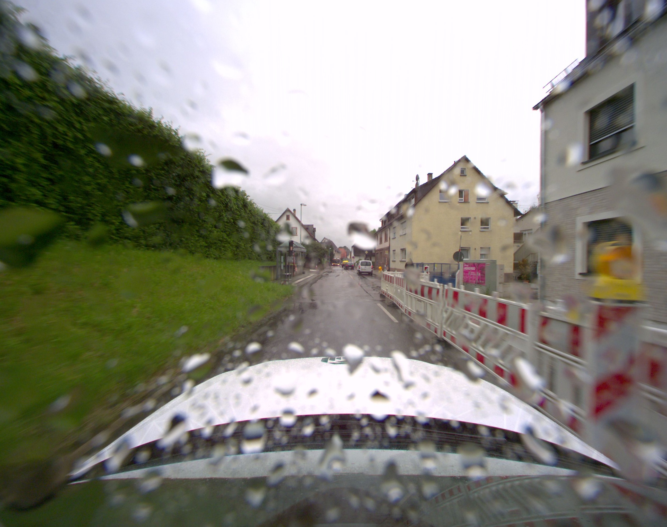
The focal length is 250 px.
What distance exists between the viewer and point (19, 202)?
4.85 metres

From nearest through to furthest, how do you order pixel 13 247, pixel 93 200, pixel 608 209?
pixel 13 247, pixel 608 209, pixel 93 200

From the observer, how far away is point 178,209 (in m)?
9.45

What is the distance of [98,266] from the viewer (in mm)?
4875

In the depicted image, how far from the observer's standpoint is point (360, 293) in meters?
12.2

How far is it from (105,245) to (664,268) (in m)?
12.2

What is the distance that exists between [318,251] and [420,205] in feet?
82.5

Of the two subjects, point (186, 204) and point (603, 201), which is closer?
point (603, 201)

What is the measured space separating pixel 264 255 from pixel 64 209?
16.5m

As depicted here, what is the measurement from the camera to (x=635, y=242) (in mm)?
5388

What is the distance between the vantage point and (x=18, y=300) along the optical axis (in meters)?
3.32

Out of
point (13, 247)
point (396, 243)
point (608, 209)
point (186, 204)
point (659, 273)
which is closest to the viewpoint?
point (13, 247)

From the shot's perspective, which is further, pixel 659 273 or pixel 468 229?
pixel 468 229

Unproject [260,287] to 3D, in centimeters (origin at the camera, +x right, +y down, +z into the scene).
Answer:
(-310, 101, 996)

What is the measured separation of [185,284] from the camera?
21.3 ft

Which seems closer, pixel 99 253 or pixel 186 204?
pixel 99 253

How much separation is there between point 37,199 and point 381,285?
10220mm

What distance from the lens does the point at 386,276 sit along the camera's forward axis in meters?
10.1

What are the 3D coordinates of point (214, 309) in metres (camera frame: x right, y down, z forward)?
(-3.03, 1.14, 6.10)

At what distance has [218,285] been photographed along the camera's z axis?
26.0 ft

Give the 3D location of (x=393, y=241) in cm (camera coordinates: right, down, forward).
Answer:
(709, -261, 3222)

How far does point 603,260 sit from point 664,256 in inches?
48.2

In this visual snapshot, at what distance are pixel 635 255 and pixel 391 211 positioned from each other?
33.1 m
